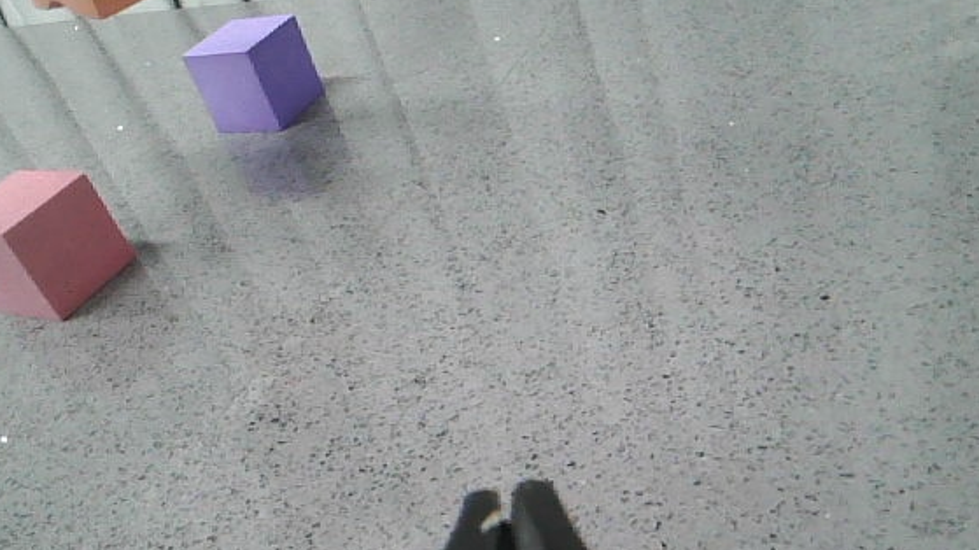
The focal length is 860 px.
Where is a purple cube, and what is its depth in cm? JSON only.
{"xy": [253, 69], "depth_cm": 57.4}
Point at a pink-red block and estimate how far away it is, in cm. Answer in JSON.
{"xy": [39, 240], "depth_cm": 45.1}
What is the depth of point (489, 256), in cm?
42.2
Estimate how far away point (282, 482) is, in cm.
33.7
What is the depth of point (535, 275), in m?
0.402
